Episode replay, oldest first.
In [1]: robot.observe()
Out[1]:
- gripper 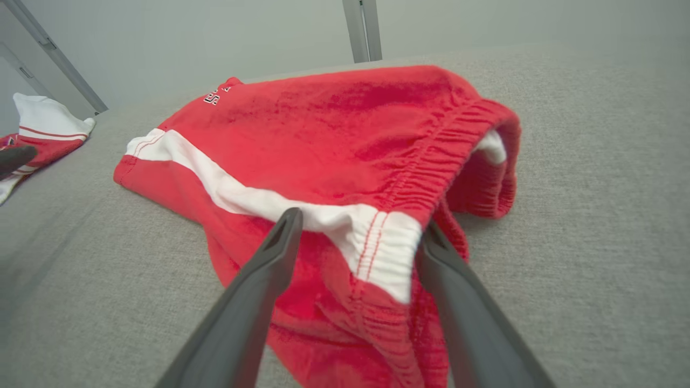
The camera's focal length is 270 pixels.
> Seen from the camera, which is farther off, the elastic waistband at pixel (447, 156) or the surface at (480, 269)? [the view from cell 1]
The surface at (480, 269)
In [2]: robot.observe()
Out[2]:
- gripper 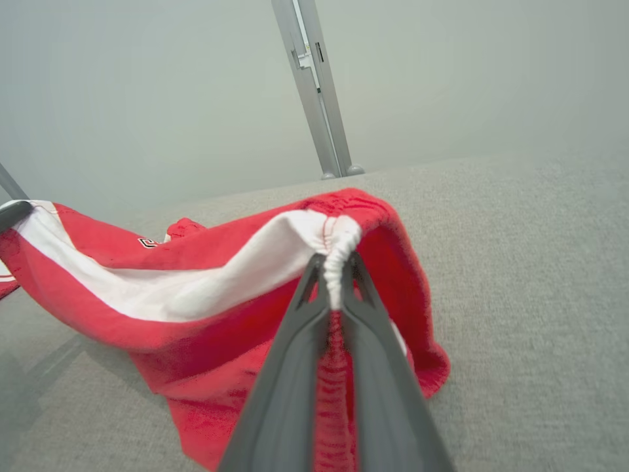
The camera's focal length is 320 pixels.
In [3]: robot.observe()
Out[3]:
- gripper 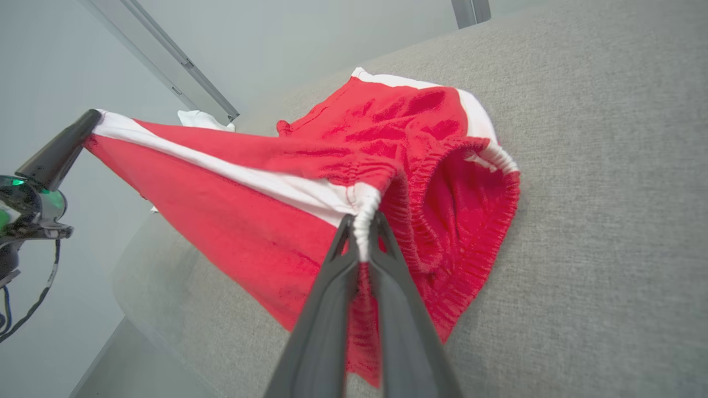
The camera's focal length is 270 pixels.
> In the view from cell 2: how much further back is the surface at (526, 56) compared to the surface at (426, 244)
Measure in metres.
Around 0.291 m
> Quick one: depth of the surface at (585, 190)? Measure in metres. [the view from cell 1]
Around 0.145 m
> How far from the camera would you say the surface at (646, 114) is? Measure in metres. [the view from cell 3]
Around 0.150 m
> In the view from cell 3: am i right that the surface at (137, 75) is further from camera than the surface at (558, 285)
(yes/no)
Yes
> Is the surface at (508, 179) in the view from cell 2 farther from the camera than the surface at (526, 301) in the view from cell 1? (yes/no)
Yes
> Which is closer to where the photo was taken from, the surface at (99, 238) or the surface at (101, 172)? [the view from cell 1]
The surface at (99, 238)
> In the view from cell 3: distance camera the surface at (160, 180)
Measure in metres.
Around 0.194 m
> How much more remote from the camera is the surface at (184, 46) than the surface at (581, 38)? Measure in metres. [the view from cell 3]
Around 0.776 m
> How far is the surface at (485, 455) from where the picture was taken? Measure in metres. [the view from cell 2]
Around 0.143 m
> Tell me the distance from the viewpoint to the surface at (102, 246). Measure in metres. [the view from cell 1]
Around 0.203 m
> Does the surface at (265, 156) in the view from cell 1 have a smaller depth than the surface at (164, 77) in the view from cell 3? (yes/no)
Yes
